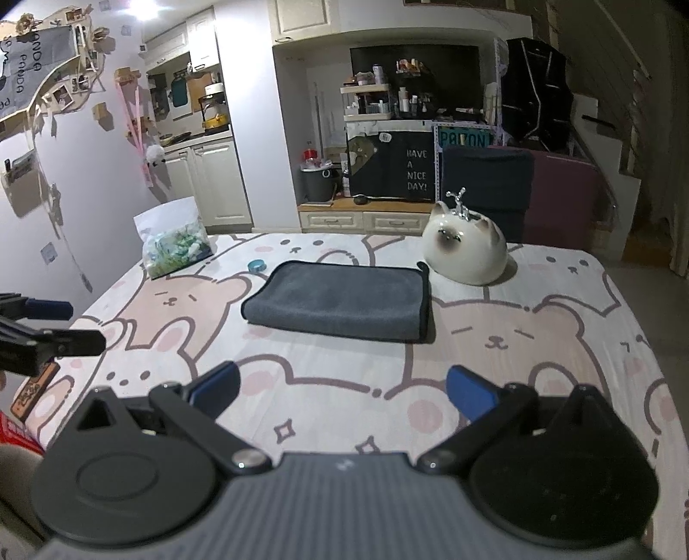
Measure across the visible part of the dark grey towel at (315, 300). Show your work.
Actual size ≈ 30.7 cm
Opposite edges: (246, 300), (429, 302)
Apparent size = √((429 − 246)² + (302 − 300)²) = 183 px
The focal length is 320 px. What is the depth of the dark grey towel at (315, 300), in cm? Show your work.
Distance from the camera = focal length × actual size / apparent size = 320 × 30.7 / 183 = 53.7 cm
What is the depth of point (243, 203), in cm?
252.5
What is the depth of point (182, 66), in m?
2.234
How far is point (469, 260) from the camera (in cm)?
52.9
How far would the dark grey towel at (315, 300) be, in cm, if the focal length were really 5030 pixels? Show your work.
Distance from the camera = focal length × actual size / apparent size = 5030 × 30.7 / 183 = 843.8 cm
